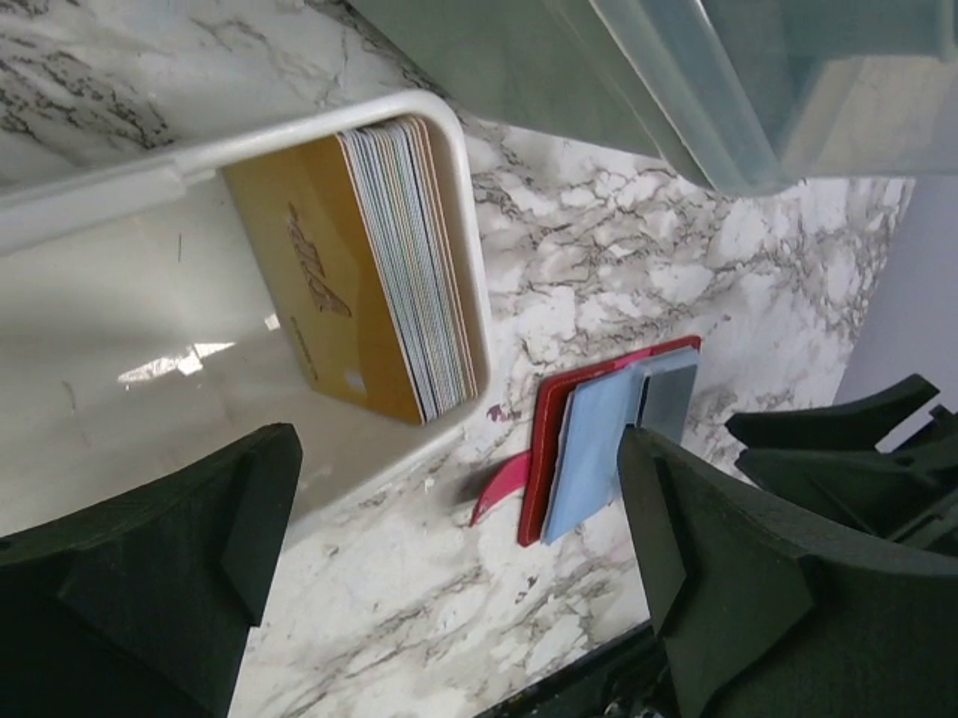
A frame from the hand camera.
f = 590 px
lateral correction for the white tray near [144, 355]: 3.6 inches left
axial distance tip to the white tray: 1.1 inches
